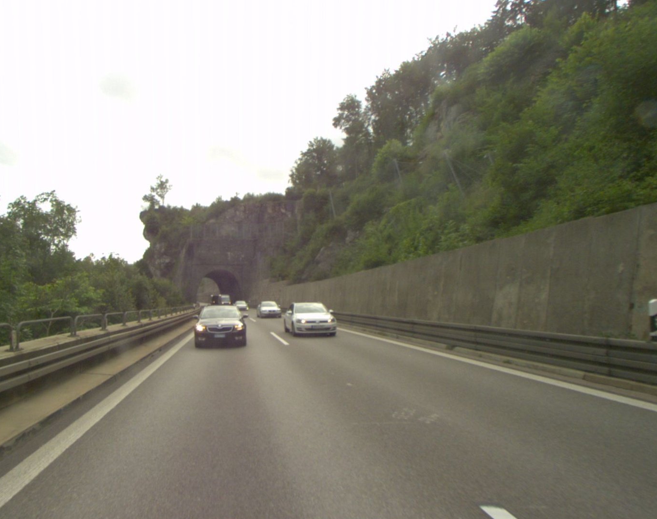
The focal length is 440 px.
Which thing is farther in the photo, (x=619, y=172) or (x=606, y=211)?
(x=619, y=172)

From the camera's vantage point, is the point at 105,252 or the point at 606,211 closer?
the point at 606,211

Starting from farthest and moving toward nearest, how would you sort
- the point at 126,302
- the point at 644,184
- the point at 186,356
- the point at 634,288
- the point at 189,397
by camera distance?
the point at 126,302 > the point at 644,184 > the point at 186,356 > the point at 634,288 > the point at 189,397

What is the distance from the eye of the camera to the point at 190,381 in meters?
8.58

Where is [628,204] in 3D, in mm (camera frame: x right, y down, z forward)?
(7052, -1247, 12921)

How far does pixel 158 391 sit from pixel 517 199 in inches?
712

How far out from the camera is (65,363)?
647cm

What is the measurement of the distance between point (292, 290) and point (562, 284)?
39053mm

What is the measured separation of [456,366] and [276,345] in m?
6.58

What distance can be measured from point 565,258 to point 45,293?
71.7ft

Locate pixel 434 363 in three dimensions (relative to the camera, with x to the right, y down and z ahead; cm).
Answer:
(246, 260, 1147)

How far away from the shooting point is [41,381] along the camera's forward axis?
559 centimetres

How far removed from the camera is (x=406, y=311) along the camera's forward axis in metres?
18.5

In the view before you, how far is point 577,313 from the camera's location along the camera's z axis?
996cm

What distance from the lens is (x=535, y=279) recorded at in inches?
449

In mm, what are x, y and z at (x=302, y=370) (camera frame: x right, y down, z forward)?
(-673, 2590, 10102)

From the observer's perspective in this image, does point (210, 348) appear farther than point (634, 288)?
Yes

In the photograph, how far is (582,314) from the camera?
9900 millimetres

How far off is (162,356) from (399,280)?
1090 cm

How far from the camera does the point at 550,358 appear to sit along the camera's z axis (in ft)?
31.5

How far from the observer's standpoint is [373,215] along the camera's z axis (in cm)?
4530

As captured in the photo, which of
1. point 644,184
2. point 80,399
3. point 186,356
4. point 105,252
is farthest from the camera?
point 105,252

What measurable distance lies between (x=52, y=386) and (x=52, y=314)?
65.5 ft
